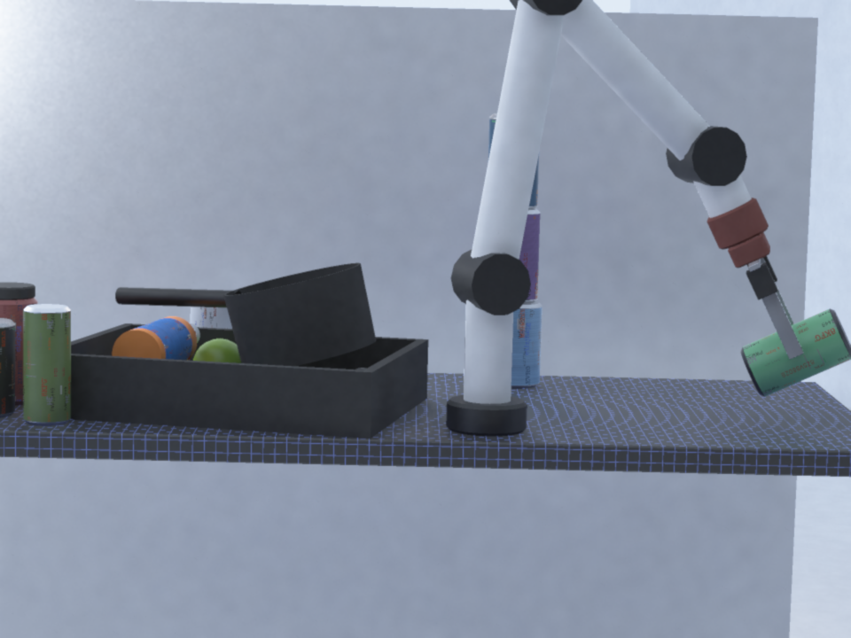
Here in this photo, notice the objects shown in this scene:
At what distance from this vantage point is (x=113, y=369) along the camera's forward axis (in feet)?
8.096

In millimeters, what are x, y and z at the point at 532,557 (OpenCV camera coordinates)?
(155, 347, 3125)

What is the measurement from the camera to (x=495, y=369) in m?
2.453

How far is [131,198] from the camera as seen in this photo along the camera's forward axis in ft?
10.030

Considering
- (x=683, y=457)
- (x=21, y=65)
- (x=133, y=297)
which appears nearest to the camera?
(x=683, y=457)

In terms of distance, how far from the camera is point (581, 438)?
2.449 m

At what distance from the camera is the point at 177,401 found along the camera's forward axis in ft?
8.056

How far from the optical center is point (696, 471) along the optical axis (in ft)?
7.915

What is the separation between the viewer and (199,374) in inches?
96.30

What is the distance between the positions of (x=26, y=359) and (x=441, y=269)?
0.802 metres

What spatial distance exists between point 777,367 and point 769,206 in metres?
0.550

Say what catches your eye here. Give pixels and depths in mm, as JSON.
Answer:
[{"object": "pot", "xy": [283, 314], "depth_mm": 2521}]

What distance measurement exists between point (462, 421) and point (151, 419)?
1.169 ft

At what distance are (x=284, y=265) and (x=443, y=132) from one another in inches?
11.60

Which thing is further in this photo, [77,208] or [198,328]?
[77,208]

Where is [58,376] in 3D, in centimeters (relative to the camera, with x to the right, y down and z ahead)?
(-41.4, 6.5, 243.4)

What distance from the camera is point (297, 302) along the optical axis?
2519 mm

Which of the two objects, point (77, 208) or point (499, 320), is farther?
point (77, 208)
